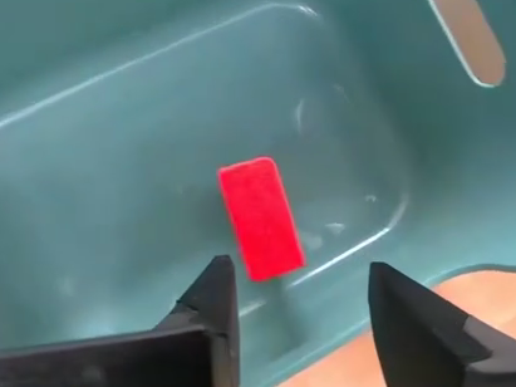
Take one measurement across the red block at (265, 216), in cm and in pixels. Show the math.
Physical size ≈ 1.9 cm
Edge pixels: (234, 227), (289, 209)
Size in the image = √((289 - 234)² + (227 - 209)²) = 58 px
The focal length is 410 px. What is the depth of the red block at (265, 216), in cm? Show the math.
Distance from the camera = focal length · physical size / size in the image = 410 · 1.9 / 58 = 13.4 cm
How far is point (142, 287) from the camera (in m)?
0.156
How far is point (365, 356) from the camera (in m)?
0.166
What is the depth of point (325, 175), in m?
0.168
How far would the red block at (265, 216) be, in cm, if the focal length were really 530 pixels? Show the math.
Distance from the camera = focal length · physical size / size in the image = 530 · 1.9 / 58 = 17.4 cm
